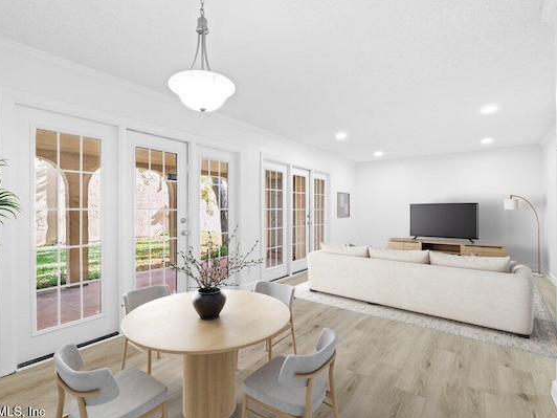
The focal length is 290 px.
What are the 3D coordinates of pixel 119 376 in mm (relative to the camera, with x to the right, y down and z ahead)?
(-831, 875, 1492)

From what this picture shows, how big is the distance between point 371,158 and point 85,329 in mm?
6691

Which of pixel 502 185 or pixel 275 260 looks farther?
pixel 502 185

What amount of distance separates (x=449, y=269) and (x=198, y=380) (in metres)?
2.92

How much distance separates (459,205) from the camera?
637 cm

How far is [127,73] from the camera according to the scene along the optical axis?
269 centimetres

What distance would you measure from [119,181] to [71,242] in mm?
704

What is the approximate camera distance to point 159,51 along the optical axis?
2.34m

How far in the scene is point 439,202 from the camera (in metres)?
6.95

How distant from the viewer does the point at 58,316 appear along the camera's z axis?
249 cm

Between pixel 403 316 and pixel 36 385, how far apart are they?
11.5ft

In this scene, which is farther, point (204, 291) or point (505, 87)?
point (505, 87)

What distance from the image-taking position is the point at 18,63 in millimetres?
2197

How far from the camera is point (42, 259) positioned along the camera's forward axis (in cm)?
241

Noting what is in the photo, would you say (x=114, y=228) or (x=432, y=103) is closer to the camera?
(x=114, y=228)

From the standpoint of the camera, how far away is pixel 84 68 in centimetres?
254

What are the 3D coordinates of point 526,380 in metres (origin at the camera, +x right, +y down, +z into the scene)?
(1.82, 1.27, 2.27)

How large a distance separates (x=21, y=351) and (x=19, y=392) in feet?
1.47

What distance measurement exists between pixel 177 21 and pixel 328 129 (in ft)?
10.2

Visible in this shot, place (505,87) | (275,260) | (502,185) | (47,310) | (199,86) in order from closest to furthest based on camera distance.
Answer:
(199,86) < (47,310) < (505,87) < (275,260) < (502,185)

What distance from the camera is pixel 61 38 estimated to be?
211 cm

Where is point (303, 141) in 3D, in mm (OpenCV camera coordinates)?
(444, -1252, 5510)

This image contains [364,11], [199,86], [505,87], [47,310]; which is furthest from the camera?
[505,87]
